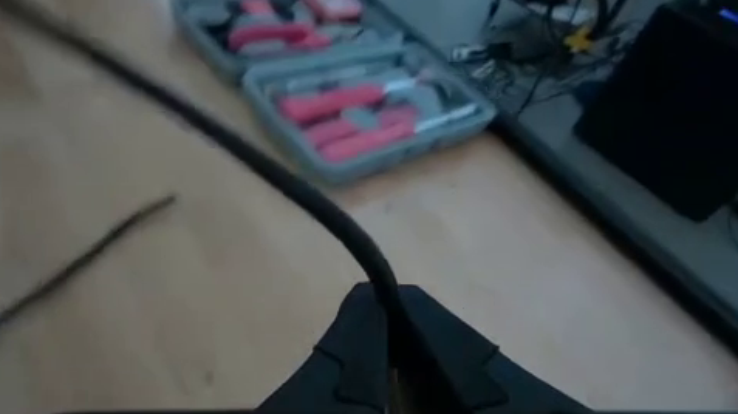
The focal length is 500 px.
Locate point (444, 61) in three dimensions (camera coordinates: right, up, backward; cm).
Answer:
(7.7, 14.9, -52.1)

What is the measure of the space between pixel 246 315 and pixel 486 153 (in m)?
0.274

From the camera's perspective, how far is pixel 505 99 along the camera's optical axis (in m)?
2.272

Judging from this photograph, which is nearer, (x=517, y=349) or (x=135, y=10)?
(x=517, y=349)

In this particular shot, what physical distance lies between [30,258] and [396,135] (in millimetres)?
263

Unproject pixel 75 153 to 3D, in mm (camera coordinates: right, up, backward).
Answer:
(-197, 36, -325)

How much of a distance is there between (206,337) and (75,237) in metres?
0.100

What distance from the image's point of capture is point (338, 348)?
73mm

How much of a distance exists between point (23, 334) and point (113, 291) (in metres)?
0.046

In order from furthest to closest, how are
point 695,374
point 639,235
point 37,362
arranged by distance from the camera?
point 639,235 → point 695,374 → point 37,362

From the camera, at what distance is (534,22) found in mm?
2906

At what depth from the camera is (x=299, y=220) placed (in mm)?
341

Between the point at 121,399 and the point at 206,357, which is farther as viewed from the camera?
the point at 206,357

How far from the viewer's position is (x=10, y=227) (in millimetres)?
274

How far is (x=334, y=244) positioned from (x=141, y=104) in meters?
0.188

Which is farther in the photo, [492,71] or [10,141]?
[492,71]

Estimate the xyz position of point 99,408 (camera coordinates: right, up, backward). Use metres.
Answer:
(-0.126, -0.094, -0.224)

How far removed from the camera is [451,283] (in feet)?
1.118

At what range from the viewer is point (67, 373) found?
23.0 centimetres

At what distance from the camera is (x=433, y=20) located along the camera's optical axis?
2.702 meters

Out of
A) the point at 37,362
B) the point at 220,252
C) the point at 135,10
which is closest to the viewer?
the point at 37,362

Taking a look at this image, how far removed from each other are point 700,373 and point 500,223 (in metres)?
0.168

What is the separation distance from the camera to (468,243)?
0.373 m
